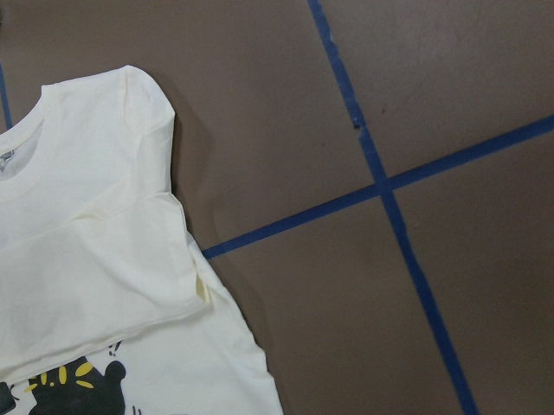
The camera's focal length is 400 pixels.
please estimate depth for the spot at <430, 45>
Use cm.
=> Estimated at 30.7 cm.
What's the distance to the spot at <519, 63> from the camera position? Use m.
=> 0.282 m from the camera.
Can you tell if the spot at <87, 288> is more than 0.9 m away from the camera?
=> no
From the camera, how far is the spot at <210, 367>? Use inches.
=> It's about 14.0 in away.
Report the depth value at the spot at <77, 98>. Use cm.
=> It's about 45.1 cm away.
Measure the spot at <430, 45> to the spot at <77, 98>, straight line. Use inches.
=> approx 14.6 in
